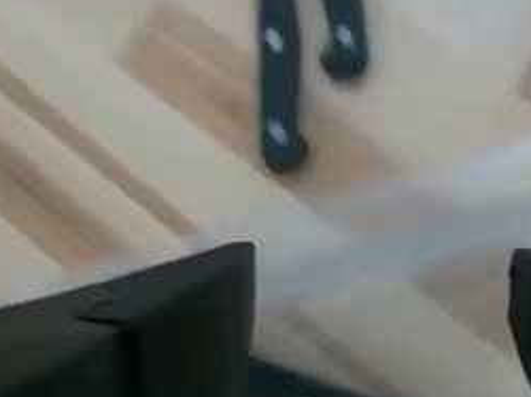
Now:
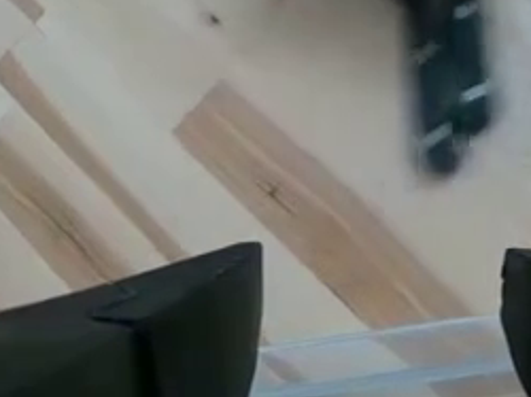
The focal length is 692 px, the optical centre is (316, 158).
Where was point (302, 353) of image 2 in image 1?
[280, 273]
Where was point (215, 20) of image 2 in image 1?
out of view
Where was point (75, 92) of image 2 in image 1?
[7, 31]
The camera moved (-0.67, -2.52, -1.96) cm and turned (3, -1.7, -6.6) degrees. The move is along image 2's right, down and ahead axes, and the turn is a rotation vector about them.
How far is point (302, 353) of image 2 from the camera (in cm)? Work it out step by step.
Same point in image 1: (280, 273)
Lens distortion: small
Corrected for the turn = (280, 273) rotated by (-3, 1.7, 6.6) degrees = (285, 307)
Shift in y = 307 - 353 = -46 px
Pixels from centre = 307 - 158 = 149 px
Depth = (focal length * move down - pixels from centre * move ahead) / shift = (692 * (-2.52) - 149 * (-1.96)) / (-46) = (-1743.84 - (-292.04)) / (-46) = -1451.8 / (-46) = 31.6 cm
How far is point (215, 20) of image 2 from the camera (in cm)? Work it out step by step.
Same point in image 1: out of view, so can't triangulate
Depth ≈ 34.8 cm
